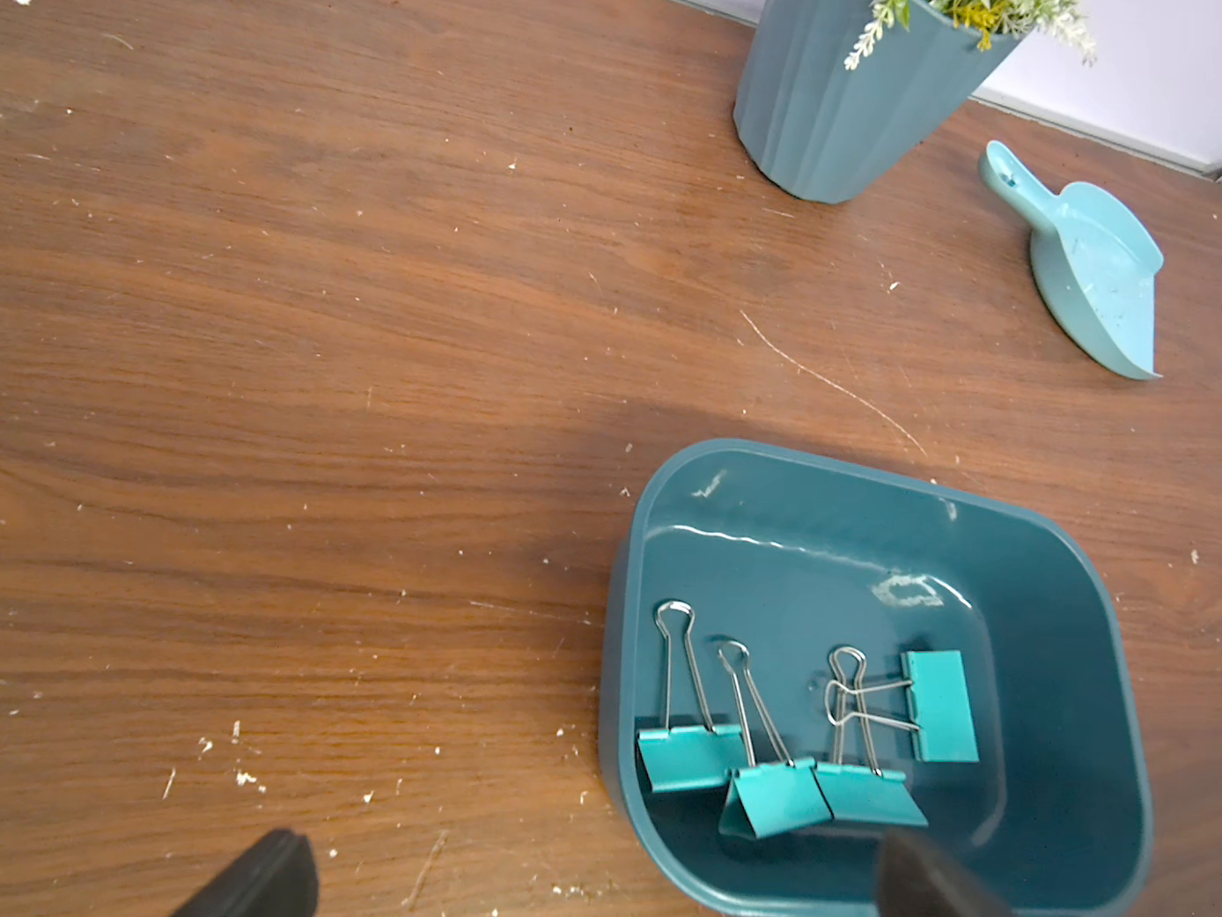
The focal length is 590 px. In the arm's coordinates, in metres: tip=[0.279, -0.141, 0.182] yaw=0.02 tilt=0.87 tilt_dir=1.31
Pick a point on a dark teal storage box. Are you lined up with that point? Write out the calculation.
Dark teal storage box: pixel (812, 552)
Going straight down, the gripper lands at: (462, 774)
Gap right in the image: about 0.179 m
Gap up in the image: about 0.098 m
Image right, in the arm's axes = (cos(yaw), sin(yaw)) = (cos(0.02), sin(0.02)) = (1.000, 0.020)
Image up, in the arm's axes = (-sin(yaw), cos(yaw)) = (-0.020, 1.000)
Move = gap right * image right + gap up * image up = 0.179 * (1.000, 0.020) + 0.098 * (-0.020, 1.000) = (0.177, 0.102) m
New position = tip + move = (0.279, -0.141) + (0.177, 0.102) = (0.456, -0.039) m
Distance to move = sqrt(0.177^2 + 0.102^2) = 0.204 m
Lined up (within 0.02 m)? 0.204 >= 0.02, so no
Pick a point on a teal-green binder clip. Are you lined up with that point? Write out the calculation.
Teal-green binder clip: pixel (864, 794)
Going straight down, the gripper lands at: (462, 774)
Gap right in the image: about 0.185 m
Gap up in the image: about -0.012 m
Image right, in the arm's axes = (cos(yaw), sin(yaw)) = (cos(0.02), sin(0.02)) = (1.000, 0.020)
Image up, in the arm's axes = (-sin(yaw), cos(yaw)) = (-0.020, 1.000)
Move = gap right * image right + gap up * image up = 0.185 * (1.000, 0.020) + (-0.012) * (-0.020, 1.000) = (0.185, -0.008) m
New position = tip + move = (0.279, -0.141) + (0.185, -0.008) = (0.464, -0.149) m
Distance to move = sqrt(0.185^2 + (-0.008)^2) = 0.185 m
Lined up (within 0.02 m)? 0.185 >= 0.02, so no
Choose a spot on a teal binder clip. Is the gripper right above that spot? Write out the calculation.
Teal binder clip: pixel (688, 758)
Going straight down, the gripper lands at: (462, 774)
Gap right in the image: about 0.096 m
Gap up in the image: about 0.004 m
Image right, in the arm's axes = (cos(yaw), sin(yaw)) = (cos(0.02), sin(0.02)) = (1.000, 0.020)
Image up, in the arm's axes = (-sin(yaw), cos(yaw)) = (-0.020, 1.000)
Move = gap right * image right + gap up * image up = 0.096 * (1.000, 0.020) + 0.004 * (-0.020, 1.000) = (0.096, 0.006) m
New position = tip + move = (0.279, -0.141) + (0.096, 0.006) = (0.375, -0.135) m
Distance to move = sqrt(0.096^2 + 0.006^2) = 0.096 m
Lined up (within 0.02 m)? 0.096 >= 0.02, so no
